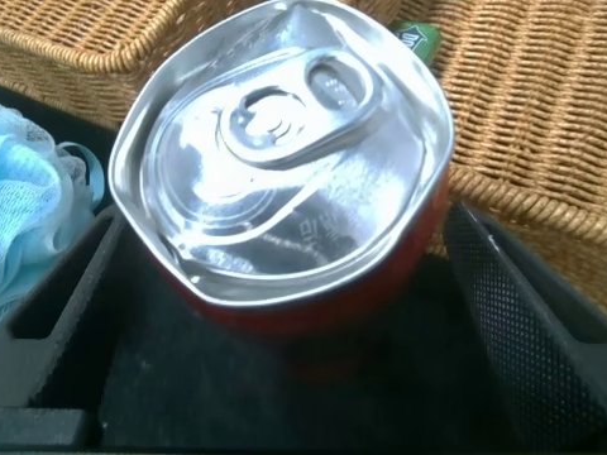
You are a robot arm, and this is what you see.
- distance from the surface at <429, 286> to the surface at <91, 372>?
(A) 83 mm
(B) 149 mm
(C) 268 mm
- (B)
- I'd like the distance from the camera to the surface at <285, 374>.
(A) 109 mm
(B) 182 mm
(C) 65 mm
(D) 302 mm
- (B)
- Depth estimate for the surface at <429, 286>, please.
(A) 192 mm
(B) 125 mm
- (A)
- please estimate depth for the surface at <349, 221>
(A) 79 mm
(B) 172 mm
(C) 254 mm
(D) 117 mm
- (A)
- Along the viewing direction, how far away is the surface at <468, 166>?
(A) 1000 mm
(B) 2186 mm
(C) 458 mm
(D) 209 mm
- (D)
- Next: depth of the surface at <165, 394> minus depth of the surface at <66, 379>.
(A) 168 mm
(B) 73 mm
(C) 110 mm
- (C)
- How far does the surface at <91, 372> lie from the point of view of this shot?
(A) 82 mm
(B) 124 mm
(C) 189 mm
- (A)
